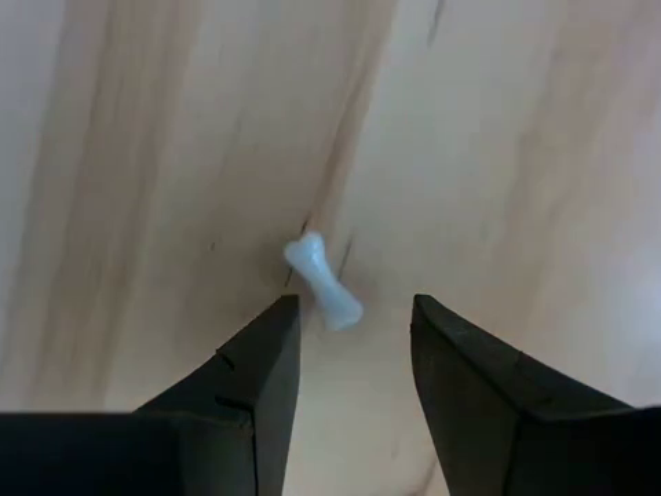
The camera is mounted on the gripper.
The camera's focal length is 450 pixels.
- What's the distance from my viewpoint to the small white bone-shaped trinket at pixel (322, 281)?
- 11.2 centimetres.
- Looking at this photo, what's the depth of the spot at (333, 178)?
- 11.2 centimetres.
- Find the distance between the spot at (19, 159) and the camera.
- 10.0 centimetres.
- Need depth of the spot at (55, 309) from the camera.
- 10.5 centimetres.
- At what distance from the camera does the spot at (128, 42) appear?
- 10.1 centimetres.
